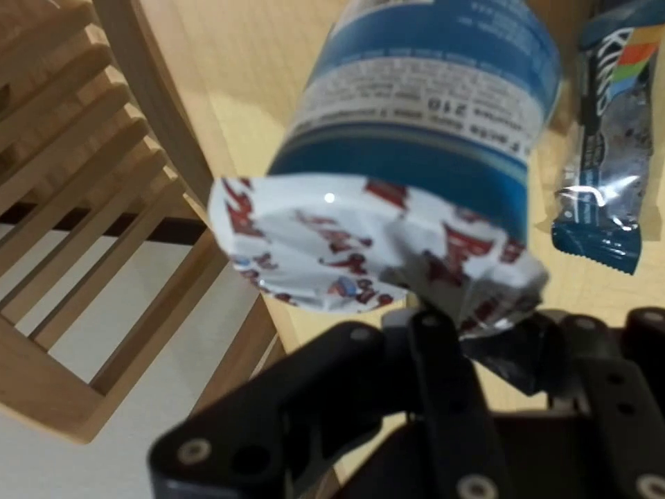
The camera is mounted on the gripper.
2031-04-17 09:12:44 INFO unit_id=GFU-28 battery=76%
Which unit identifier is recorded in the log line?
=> The recorded unit identifier is GFU-28.
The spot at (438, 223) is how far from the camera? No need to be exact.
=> Approximately 11 centimeters.
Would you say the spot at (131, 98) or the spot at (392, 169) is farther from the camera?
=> The spot at (131, 98), it's more distant.
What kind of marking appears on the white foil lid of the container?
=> The white foil lid bears repeated red lettering along with small multicoloured emblems.
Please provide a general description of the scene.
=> A black mechanical gripper is positioned at a blue cylindrical container with a printed white foil lid, above a light wooden surface. A KIND snack bar in a partly clear wrapper lies to the right. A slatted wooden chair stands on the left over a pale floor.
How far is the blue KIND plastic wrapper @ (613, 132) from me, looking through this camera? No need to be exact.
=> The camera is 20 centimeters from the blue KIND plastic wrapper @ (613, 132).
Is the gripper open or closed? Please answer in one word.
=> Closed
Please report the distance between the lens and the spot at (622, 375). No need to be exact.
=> Around 9 centimeters.
